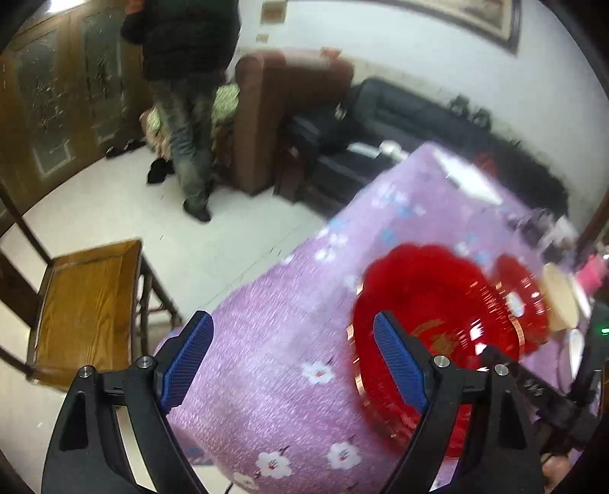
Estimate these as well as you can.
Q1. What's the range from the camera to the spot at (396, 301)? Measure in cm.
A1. 19.5 cm

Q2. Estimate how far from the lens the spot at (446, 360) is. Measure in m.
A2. 0.065 m

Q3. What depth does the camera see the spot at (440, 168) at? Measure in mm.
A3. 483 mm

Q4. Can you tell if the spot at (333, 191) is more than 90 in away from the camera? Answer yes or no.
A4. no

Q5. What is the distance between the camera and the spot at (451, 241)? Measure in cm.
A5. 29.5 cm

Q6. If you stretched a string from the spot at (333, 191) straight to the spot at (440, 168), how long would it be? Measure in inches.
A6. 30.8 in

